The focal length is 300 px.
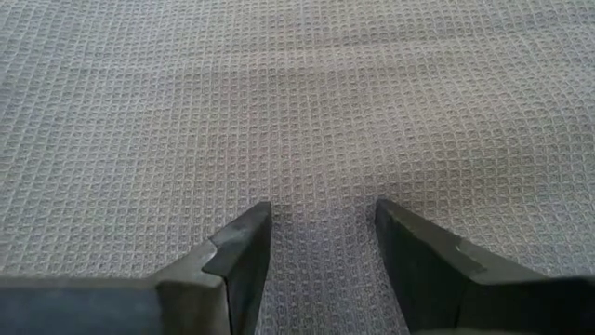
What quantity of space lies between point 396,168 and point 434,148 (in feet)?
0.057

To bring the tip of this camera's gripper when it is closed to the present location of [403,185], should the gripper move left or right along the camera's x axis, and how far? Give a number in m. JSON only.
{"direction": "right", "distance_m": 0.031}

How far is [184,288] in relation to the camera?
0.041 meters

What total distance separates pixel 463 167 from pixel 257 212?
80mm

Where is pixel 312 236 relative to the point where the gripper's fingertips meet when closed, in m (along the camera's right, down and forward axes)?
(-0.004, 0.006, 0.002)

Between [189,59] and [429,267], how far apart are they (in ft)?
0.434

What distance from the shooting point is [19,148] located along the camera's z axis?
0.127 meters

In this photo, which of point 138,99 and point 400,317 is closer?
point 400,317

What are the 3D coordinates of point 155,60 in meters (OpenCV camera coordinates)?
(-0.067, -0.052, 0.144)

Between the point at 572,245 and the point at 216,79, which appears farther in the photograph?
the point at 216,79

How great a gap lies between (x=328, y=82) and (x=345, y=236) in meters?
0.069

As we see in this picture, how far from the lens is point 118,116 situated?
0.438ft

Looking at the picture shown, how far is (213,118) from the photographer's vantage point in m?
0.131

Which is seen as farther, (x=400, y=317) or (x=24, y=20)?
(x=24, y=20)

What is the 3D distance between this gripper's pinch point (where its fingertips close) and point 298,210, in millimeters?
11

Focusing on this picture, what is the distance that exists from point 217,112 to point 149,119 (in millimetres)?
30

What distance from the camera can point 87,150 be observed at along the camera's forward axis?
4.99 inches

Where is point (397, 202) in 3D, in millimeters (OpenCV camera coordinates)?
(38, 13, 114)

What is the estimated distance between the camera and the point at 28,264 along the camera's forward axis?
11.0 centimetres

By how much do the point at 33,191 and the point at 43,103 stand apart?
0.043 meters

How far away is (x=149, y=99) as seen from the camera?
5.36 inches

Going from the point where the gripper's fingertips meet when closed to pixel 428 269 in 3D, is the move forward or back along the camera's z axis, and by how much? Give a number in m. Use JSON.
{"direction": "back", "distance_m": 0.036}

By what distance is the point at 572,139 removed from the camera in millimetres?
117

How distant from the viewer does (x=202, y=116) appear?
13.2 cm

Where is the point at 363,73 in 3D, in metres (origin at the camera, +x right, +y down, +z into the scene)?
(0.031, -0.043, 0.138)
